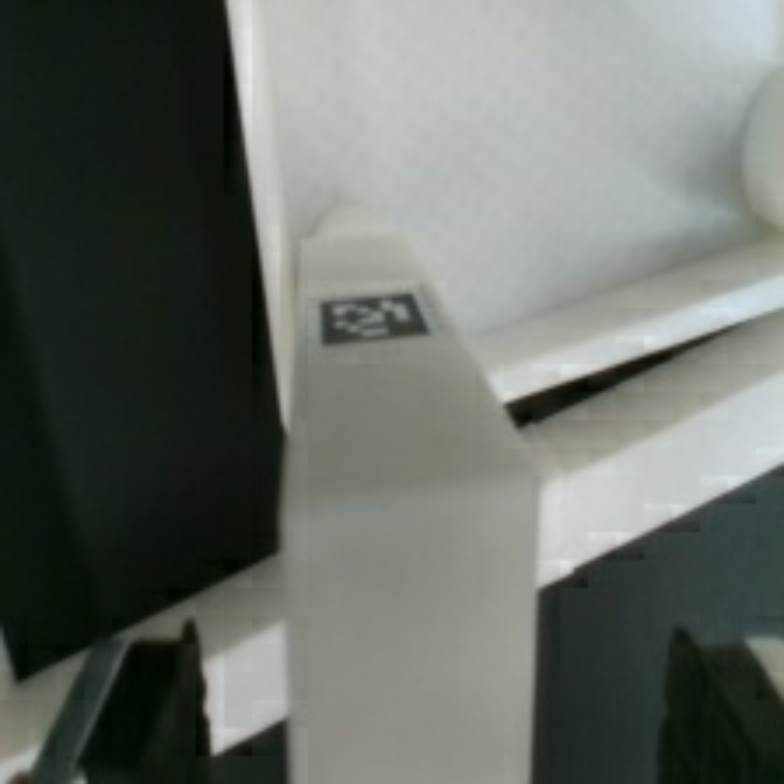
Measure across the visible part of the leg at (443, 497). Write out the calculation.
Actual size ≈ 2.8 cm
Edges: (306, 497), (537, 497)
Apparent size = 537 − 306 = 231 px
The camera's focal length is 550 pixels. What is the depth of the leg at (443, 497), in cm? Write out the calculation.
Depth = focal length × actual size / apparent size = 550 × 2.8 / 231 = 6.7 cm
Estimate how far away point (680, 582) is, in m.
0.239
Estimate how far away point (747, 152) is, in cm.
20.7
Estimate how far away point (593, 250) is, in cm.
20.6
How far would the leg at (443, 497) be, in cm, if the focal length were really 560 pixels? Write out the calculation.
Depth = focal length × actual size / apparent size = 560 × 2.8 / 231 = 6.8 cm
